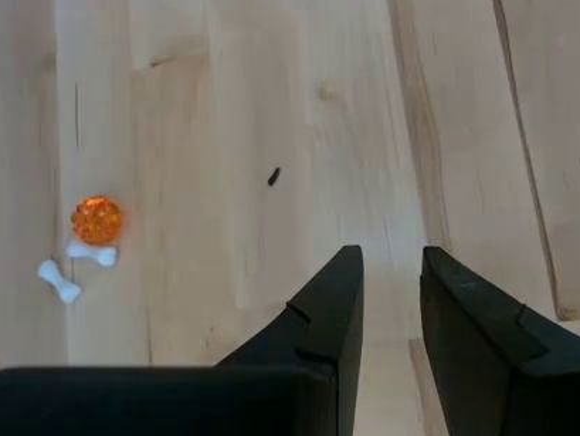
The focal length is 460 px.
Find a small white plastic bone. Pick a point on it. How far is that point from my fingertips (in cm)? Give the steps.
Where the fingertips would meet: pixel (400, 274), depth ≈ 10.9 cm
Small white plastic bone: pixel (48, 270), depth ≈ 22.2 cm
Forward = object depth - fingertip depth = 22.2 - 10.9 = 11.3 cm
Right of the fingertips ≈ -15.9 cm
Down from the fingertips ≈ 1.8 cm
Straight-line distance = √(forward² + right² + down²) = √(11.3² + (-15.9)² + 1.8²) = 19.6 cm
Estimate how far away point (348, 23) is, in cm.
20.7
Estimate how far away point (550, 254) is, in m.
0.175
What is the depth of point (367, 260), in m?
0.191
